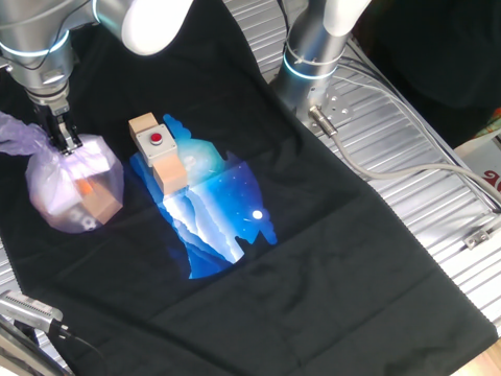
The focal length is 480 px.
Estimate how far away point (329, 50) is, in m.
1.009
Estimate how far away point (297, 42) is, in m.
1.024
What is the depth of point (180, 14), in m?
0.628
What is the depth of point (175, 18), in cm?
62.7
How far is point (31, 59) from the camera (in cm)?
66.5
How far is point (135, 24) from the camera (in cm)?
59.8
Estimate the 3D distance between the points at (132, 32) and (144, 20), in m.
0.023
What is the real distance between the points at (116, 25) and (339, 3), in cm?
47.3
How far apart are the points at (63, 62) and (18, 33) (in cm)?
8.9
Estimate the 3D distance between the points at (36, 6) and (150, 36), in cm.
14.5
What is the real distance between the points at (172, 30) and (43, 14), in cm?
16.6
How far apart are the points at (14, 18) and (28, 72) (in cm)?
9.9
